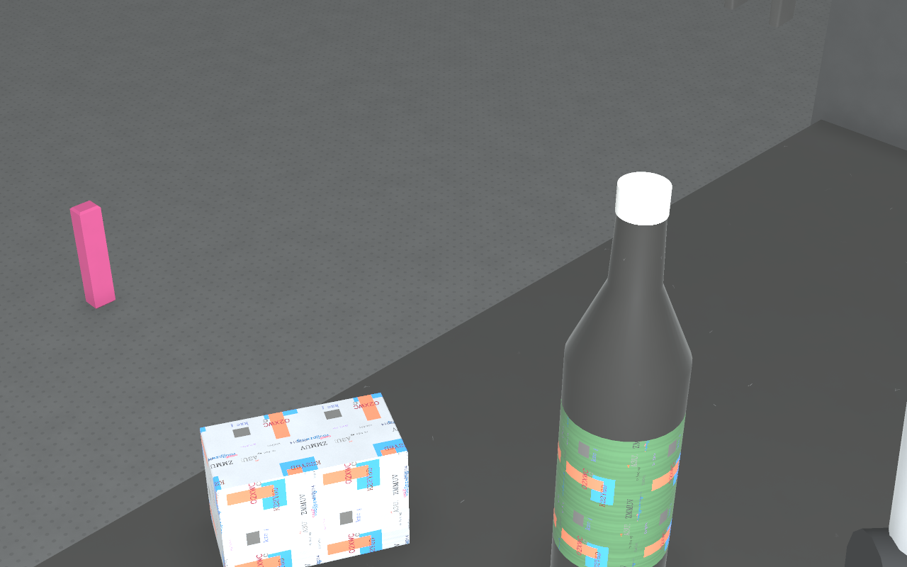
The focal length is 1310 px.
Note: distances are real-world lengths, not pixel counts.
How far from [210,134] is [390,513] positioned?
233.8cm

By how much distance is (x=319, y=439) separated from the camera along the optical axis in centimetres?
87.3

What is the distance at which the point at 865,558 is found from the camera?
71.9 centimetres

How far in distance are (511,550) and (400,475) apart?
9.9 cm

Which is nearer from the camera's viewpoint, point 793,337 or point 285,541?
point 285,541

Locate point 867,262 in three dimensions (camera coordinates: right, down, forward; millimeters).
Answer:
(385, -19, 1220)

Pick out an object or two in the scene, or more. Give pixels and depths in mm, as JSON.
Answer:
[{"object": "box", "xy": [307, 484], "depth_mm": 850}]

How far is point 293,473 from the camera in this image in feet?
2.769

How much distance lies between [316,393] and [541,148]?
1.028 m

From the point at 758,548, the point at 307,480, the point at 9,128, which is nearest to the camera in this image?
the point at 307,480

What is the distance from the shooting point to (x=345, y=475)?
2.810 feet

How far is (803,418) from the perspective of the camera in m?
1.027

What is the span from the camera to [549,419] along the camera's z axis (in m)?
1.024

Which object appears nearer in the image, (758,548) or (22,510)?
(758,548)

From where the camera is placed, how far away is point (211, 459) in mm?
855

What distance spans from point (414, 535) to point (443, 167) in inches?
82.81

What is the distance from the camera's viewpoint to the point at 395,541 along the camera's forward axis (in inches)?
35.54

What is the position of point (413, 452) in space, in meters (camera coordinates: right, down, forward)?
(-0.030, 0.128, 0.990)
